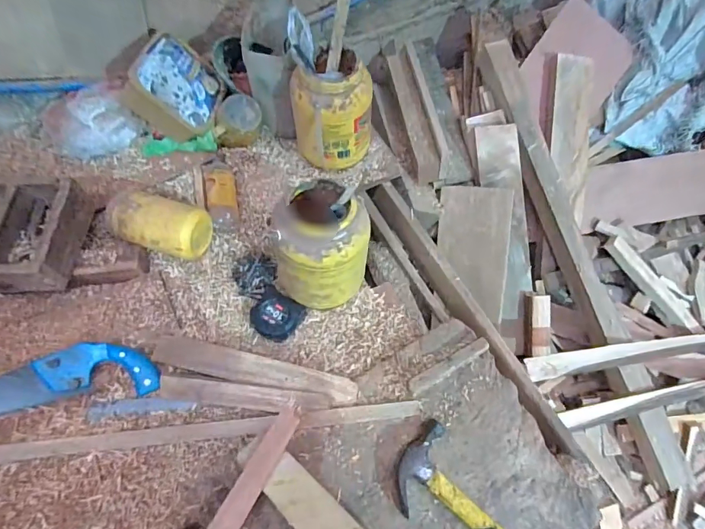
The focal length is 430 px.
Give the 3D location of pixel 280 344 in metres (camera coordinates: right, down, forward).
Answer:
(-0.124, 0.139, 0.745)

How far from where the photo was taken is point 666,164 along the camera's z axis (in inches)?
44.60

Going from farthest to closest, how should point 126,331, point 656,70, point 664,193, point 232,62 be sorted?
point 664,193, point 656,70, point 232,62, point 126,331

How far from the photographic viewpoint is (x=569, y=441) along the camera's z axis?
0.697 meters

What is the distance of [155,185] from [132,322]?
0.283m

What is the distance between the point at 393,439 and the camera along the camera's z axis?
65.3 cm

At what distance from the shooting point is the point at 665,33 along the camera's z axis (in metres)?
1.022

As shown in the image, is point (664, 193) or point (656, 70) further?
point (664, 193)

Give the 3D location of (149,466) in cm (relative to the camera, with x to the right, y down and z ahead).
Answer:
(-30.1, 30.0, 64.1)

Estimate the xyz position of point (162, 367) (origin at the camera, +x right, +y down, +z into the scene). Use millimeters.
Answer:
(-306, 167, 700)

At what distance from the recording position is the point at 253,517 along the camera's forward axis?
60.3cm

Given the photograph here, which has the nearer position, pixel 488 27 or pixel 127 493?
pixel 127 493

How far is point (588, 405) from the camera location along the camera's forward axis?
1078 millimetres

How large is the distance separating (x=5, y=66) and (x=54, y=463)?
712mm

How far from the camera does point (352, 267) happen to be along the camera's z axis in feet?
2.199

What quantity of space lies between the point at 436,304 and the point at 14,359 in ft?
2.285

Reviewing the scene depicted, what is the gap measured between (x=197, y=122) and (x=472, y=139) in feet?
2.074

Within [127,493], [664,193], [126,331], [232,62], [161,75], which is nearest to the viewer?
[127,493]

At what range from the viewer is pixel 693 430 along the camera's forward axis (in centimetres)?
107.3

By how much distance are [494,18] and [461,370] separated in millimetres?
959

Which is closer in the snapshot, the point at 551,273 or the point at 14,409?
the point at 14,409

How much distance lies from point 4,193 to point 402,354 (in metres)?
0.735

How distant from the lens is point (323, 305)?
755 millimetres
